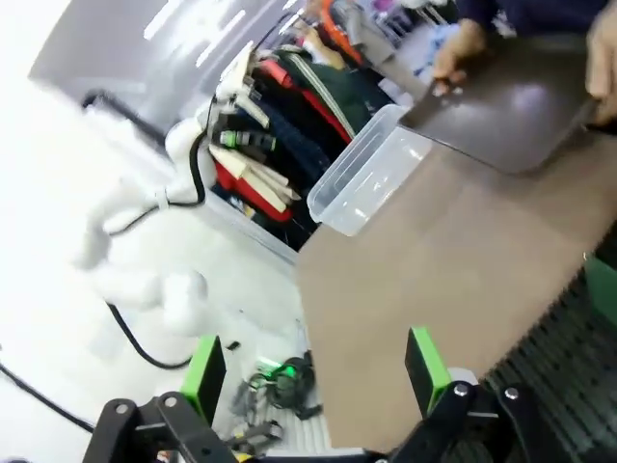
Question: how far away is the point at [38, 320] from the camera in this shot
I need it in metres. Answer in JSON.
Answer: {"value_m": 2.06}

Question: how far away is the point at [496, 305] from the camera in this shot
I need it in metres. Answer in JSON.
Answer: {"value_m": 0.37}

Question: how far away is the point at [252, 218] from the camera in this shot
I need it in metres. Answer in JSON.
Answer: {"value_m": 2.71}

